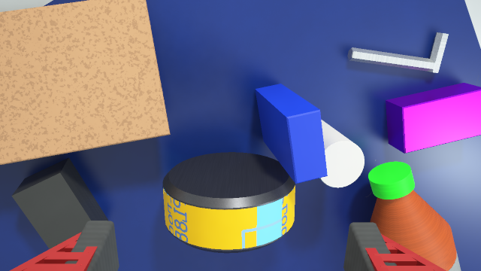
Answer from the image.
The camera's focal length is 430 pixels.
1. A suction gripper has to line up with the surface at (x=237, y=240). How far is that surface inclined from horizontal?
3 deg
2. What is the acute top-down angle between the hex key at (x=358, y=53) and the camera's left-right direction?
9 deg
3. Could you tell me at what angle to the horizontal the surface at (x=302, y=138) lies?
0 deg
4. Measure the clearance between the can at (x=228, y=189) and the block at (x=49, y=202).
46 mm
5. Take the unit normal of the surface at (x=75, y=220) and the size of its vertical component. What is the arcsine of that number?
90 deg
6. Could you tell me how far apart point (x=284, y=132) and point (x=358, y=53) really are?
102 mm
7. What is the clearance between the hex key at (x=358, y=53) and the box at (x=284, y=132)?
52 mm
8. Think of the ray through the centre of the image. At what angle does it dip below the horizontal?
70 deg
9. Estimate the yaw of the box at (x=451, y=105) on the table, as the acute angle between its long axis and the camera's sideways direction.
10 deg
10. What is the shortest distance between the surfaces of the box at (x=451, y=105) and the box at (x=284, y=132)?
79 mm
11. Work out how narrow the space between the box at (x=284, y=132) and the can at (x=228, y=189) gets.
5 mm
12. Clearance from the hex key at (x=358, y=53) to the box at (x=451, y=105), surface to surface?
13 mm
